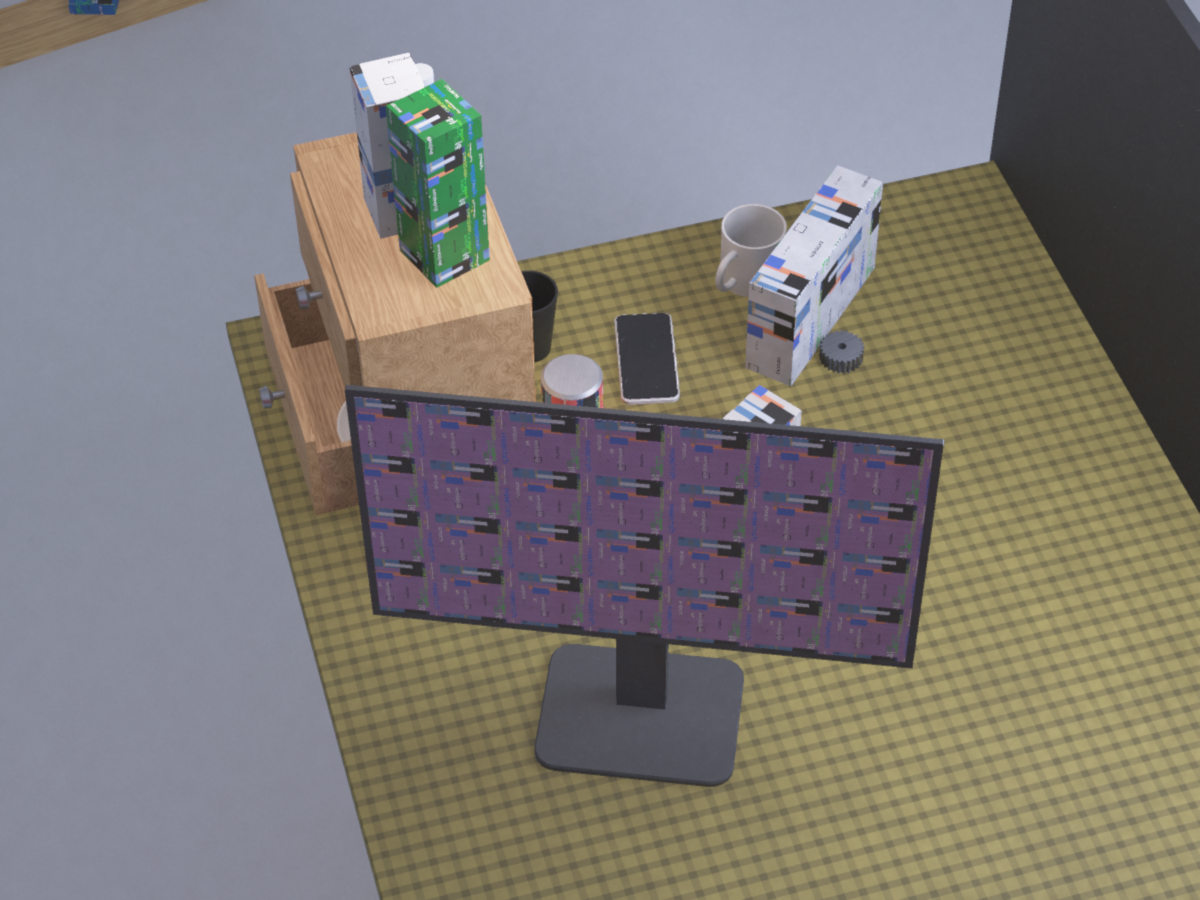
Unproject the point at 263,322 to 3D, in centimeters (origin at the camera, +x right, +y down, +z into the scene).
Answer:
(-41.2, -15.6, 310.5)

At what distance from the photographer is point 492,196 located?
460.4 centimetres

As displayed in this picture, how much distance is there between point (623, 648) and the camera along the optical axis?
2.743m

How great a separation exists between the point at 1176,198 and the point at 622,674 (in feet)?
2.720

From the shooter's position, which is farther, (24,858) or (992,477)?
(24,858)

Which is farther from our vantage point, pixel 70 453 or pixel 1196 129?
pixel 70 453

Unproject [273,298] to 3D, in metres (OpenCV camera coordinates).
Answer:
(-0.397, -0.184, 3.086)

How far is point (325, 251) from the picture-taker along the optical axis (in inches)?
113.72

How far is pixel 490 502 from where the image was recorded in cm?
257.0

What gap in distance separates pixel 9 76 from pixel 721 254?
209.6 cm

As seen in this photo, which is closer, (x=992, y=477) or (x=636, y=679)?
(x=636, y=679)

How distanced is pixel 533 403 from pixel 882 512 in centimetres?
36.2

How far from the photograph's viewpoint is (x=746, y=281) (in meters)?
3.233

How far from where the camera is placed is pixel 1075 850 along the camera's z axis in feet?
8.873

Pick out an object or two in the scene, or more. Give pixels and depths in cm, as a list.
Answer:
- mug [747,245]: 329.3 cm

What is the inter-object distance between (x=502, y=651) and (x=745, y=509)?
18.64 inches

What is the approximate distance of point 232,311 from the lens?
441.8 cm

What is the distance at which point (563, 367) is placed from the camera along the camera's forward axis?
3025 mm
